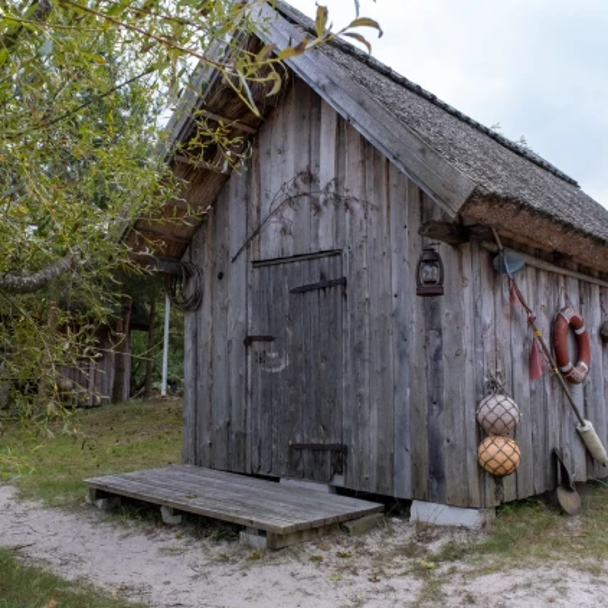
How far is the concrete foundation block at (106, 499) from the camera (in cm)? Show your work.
Edges: (88, 495), (120, 505)
Real size: about 29.2 cm
Apparent size = sqrt((120 - 88)^2 + (505 - 495)^2) = 34 px
Focal length: about 710 px
Distance from the camera = focal length * real size / apparent size = 710 * 29.2 / 34 = 609.8 cm
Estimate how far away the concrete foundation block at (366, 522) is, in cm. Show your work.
Edges: (343, 529), (384, 516)
Real size: about 30.7 cm
Apparent size = sqrt((384 - 343)^2 + (529 - 516)^2) = 43 px
Distance from the camera = focal length * real size / apparent size = 710 * 30.7 / 43 = 506.9 cm
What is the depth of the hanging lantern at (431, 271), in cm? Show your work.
Edges: (430, 246), (430, 296)
Real size: about 36.7 cm
Apparent size = 296 - 246 = 50 px
Distance from the camera = focal length * real size / apparent size = 710 * 36.7 / 50 = 521.1 cm
